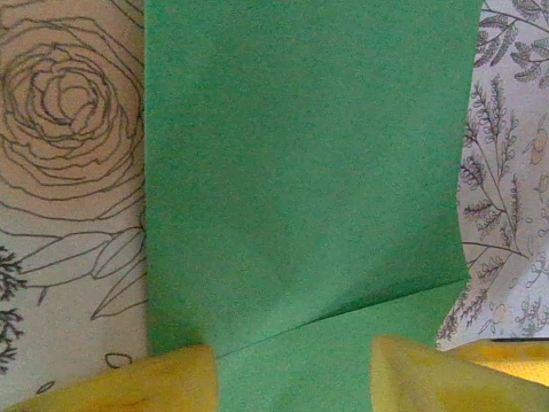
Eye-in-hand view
[INFO] the green paper at pixel column 310, row 46 left-right offset: Right: 0.4 centimetres
